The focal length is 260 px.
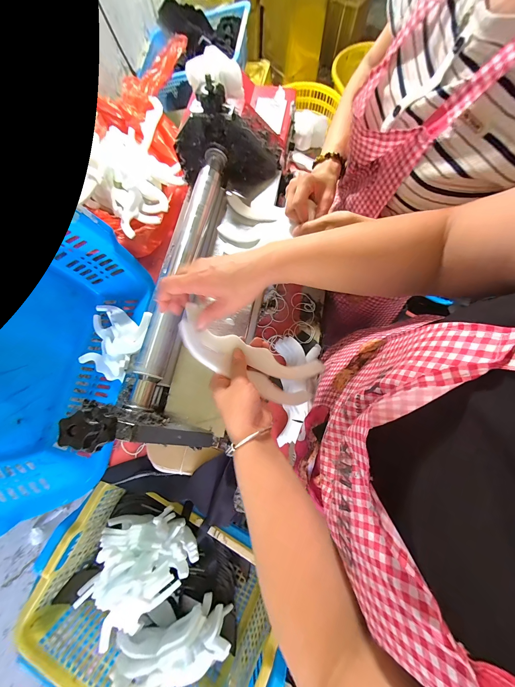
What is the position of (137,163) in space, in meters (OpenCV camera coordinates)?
(-0.297, -0.445, 0.633)

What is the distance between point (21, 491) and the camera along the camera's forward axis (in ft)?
1.527

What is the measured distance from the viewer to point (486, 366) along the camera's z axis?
149 mm

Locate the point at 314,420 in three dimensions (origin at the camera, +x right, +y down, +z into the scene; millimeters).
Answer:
(86, 117, 387)

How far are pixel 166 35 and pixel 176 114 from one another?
0.203 meters

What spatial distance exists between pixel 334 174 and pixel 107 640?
38.31 inches

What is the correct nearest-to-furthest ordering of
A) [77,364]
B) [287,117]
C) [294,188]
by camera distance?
[294,188]
[287,117]
[77,364]

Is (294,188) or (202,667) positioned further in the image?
(202,667)

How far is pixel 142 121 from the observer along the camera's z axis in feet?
2.047

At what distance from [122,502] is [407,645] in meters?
0.718

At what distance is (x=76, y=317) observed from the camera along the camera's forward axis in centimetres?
62.4

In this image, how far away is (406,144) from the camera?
328mm

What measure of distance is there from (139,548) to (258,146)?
2.661 ft

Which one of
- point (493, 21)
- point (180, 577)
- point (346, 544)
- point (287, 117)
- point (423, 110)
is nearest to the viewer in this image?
point (346, 544)

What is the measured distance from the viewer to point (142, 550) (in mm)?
514

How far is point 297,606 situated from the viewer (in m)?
0.230

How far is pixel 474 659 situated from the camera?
117mm

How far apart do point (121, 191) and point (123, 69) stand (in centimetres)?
55.5

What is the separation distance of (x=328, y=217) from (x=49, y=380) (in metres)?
0.661

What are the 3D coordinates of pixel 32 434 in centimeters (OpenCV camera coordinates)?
(-48.1, 19.4, 54.6)

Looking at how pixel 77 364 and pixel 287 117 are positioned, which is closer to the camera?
pixel 287 117

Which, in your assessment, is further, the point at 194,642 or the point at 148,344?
the point at 194,642

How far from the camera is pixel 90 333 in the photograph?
0.647 m
